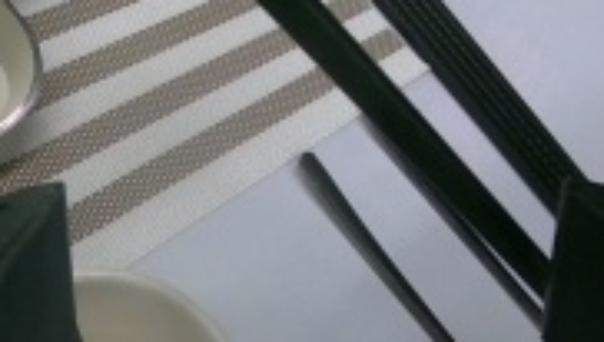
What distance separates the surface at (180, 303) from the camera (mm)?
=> About 150 mm from the camera.
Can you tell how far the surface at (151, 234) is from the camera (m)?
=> Its depth is about 0.228 m.
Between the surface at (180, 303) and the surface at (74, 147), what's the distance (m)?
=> Roughly 0.100 m in a straight line.
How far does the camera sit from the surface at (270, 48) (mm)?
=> 286 mm or so.
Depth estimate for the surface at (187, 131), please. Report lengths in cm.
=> Approximately 25.2 cm.
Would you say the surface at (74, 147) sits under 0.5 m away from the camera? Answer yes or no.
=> Yes
